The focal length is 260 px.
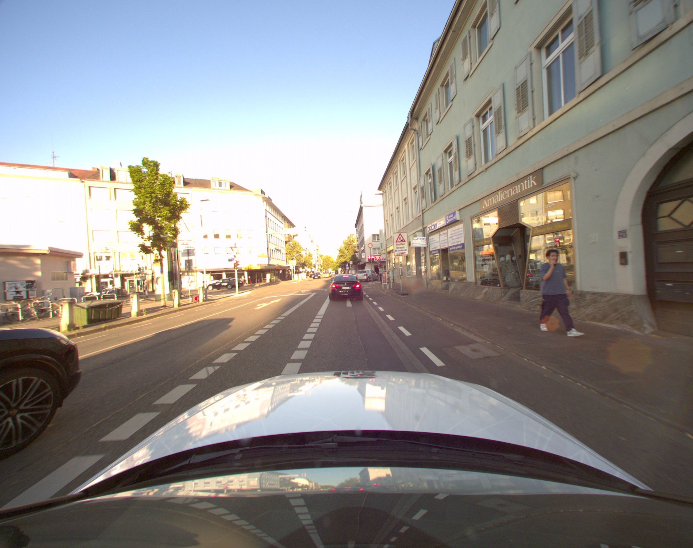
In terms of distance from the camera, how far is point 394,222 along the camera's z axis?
2553 cm

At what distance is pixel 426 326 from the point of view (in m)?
6.73

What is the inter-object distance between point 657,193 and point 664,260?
1171 millimetres

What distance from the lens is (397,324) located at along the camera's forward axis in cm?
736

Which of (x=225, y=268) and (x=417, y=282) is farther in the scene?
(x=225, y=268)

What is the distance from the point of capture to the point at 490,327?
582 centimetres

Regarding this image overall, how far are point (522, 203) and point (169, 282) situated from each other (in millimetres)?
22070

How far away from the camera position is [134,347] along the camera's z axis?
5878mm

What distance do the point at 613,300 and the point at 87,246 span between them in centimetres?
5356

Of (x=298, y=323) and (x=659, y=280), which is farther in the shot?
(x=298, y=323)

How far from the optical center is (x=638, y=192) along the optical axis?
188 inches

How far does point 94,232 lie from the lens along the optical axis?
37.5 metres

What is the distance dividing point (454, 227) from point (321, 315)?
7560mm

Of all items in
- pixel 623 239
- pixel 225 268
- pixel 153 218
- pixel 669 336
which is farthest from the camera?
pixel 225 268

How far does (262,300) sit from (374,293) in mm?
7263

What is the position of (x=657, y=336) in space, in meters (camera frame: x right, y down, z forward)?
(5.27, 1.08, 4.46)

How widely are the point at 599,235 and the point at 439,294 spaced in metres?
8.08

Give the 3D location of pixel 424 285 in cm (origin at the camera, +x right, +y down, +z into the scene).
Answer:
(484, 87, 1720)

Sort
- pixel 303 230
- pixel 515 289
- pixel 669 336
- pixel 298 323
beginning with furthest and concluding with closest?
pixel 303 230
pixel 515 289
pixel 298 323
pixel 669 336

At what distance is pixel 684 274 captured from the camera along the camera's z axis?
4.30m

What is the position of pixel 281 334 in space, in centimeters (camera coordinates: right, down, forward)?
(-180, 157, 664)

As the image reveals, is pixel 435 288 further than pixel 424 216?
No

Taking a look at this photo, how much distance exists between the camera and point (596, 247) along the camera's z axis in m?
5.50
